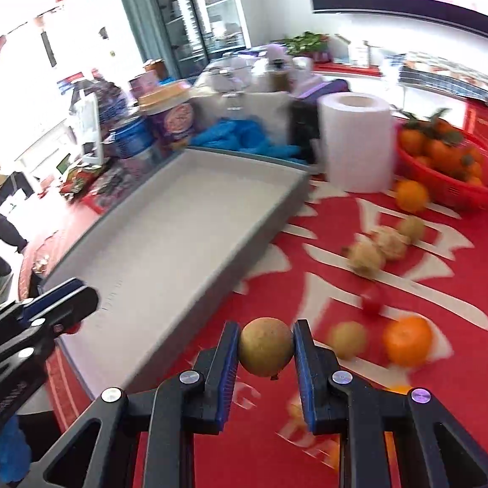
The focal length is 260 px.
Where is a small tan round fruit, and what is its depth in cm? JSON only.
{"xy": [265, 344], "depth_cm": 10.3}
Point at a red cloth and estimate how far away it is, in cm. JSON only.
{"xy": [267, 451], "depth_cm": 13.6}
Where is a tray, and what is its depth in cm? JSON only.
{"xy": [164, 257], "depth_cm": 25.8}
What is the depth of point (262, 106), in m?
0.288
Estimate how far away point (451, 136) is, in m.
0.213
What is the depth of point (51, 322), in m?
0.110
